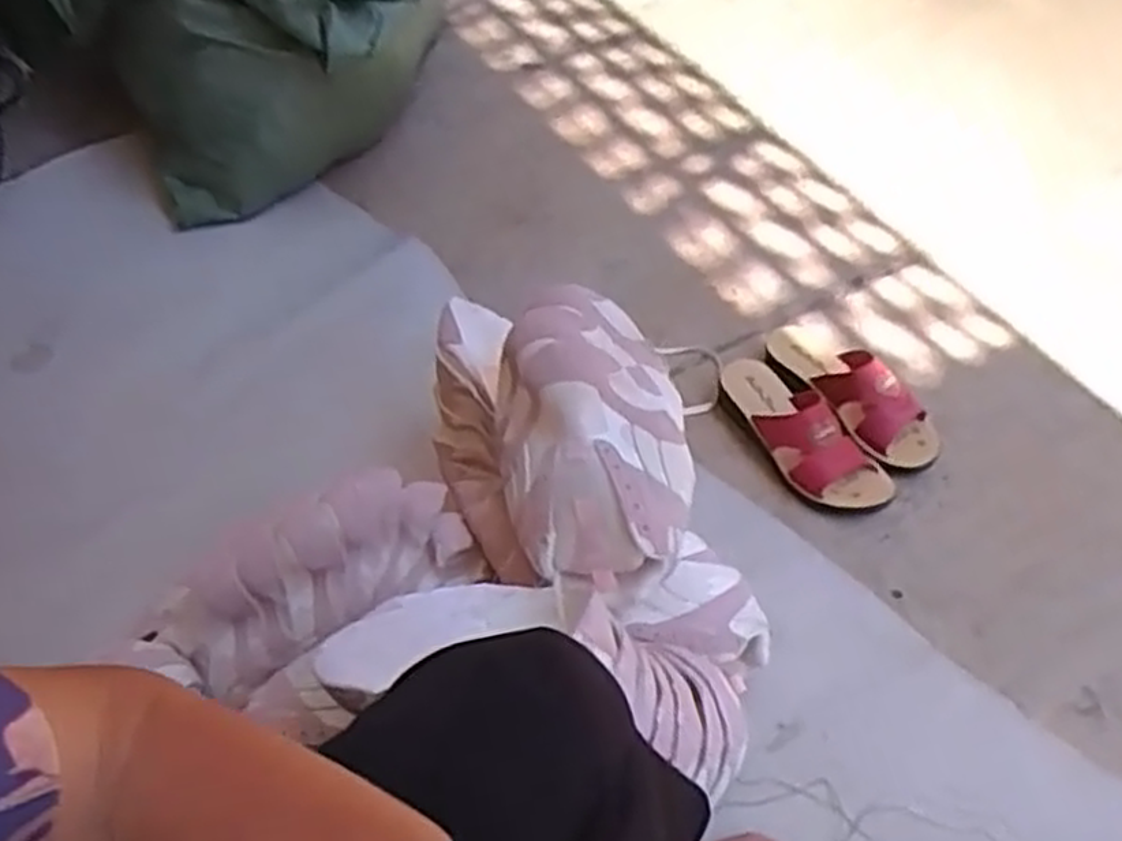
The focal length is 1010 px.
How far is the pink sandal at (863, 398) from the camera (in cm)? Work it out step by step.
Edges: (783, 327), (934, 461)
Real span: about 22.3 cm
Span in the image = sqrt((934 - 783)^2 + (461 - 327)^2) = 202 px
Distance from the camera = focal length * real span / span in the image = 1010 * 22.3 / 202 = 111.5 cm
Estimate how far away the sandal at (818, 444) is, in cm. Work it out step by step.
Edges: (734, 360), (865, 510)
Real span: about 21.3 cm
Span in the image = sqrt((865 - 734)^2 + (510 - 360)^2) = 199 px
Distance from the camera = focal length * real span / span in the image = 1010 * 21.3 / 199 = 108.1 cm
